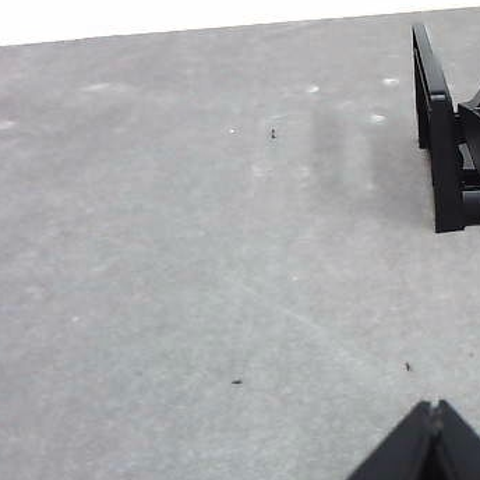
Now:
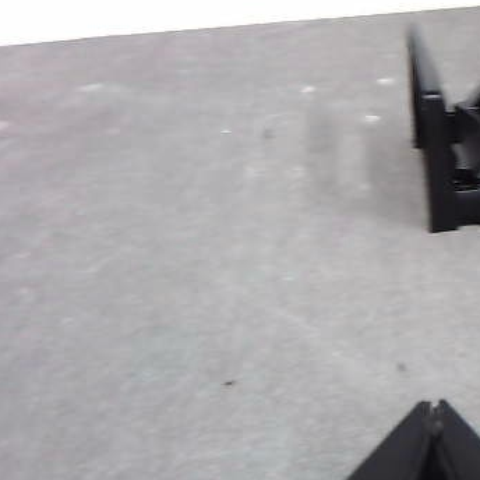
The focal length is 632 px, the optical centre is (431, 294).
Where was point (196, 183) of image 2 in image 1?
[202, 182]
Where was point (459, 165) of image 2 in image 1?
[465, 165]
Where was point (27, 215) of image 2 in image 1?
[34, 214]
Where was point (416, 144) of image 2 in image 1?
[421, 144]
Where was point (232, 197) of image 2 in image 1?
[239, 197]
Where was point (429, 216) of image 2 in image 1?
[435, 217]
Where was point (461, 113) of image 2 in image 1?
[466, 114]
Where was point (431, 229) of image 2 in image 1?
[438, 229]
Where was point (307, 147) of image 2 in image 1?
[314, 147]
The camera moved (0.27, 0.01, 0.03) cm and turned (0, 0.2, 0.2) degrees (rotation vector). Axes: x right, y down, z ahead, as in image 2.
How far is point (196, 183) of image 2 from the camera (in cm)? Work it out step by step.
Same point in image 1: (202, 182)
Lens distortion: small
Without the rotation = (202, 182) rotated by (0, -0.2, -0.2) degrees = (199, 183)
Disparity in x = 199 - 196 = 3 px, too small to triangulate
Depth ≈ 40.7 cm
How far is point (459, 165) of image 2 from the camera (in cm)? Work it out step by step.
Same point in image 1: (465, 165)
Lens distortion: small
Without the rotation = (465, 165) rotated by (0, -0.2, -0.2) degrees = (462, 165)
Disparity in x = 462 - 459 = 3 px, too small to triangulate
Depth ≈ 39.0 cm
